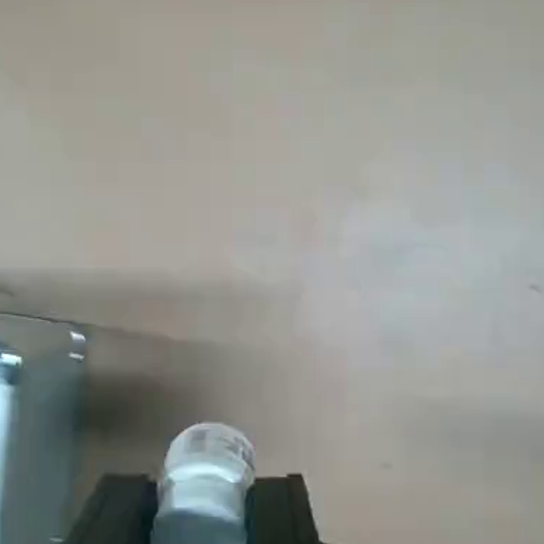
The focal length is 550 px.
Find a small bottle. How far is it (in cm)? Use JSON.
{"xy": [202, 511], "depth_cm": 12.6}
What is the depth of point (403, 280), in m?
0.35
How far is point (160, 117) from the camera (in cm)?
34.9
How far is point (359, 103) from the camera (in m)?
0.34
